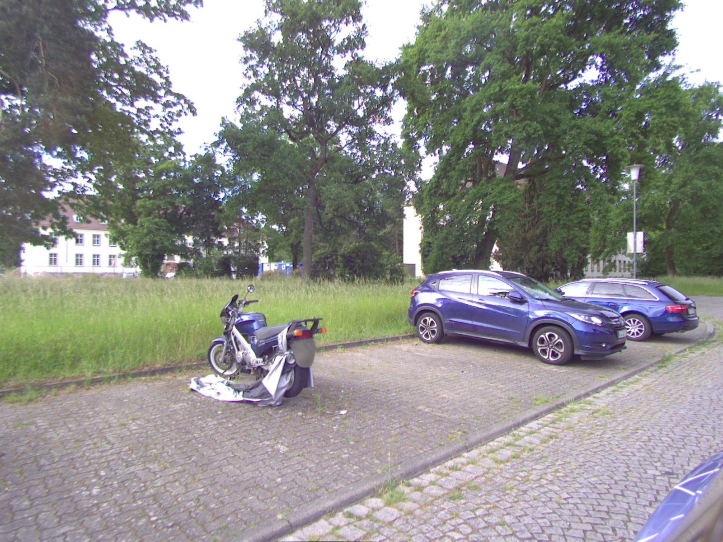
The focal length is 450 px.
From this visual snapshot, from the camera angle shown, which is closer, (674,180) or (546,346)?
(546,346)

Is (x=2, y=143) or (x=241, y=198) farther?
(x=241, y=198)

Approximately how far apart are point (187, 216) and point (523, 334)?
1770 inches

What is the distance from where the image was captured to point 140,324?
704 cm

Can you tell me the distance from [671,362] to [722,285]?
114ft

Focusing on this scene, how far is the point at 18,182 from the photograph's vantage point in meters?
16.7

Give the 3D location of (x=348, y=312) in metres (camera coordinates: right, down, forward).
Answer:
(-0.31, 0.91, 10.11)

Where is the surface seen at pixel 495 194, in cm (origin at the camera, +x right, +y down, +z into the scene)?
(787, -435, 2719)

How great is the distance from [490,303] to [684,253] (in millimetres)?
54471

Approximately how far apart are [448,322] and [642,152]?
23516mm

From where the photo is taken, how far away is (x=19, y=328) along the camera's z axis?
5909mm

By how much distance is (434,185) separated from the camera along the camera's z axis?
3467 centimetres

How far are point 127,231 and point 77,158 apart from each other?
66.3 feet

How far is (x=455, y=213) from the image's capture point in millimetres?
29209

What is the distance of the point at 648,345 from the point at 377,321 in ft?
19.4

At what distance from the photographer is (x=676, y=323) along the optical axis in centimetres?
1087

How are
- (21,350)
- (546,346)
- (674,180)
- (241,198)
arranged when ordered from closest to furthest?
(21,350)
(546,346)
(241,198)
(674,180)

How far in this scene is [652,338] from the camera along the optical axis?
1172cm

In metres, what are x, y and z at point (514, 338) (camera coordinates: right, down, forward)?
(2.83, 1.21, 8.62)

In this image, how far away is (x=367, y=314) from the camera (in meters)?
10.7

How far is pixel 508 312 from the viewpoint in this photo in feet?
28.4

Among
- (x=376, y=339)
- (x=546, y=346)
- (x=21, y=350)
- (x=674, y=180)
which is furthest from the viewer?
(x=674, y=180)
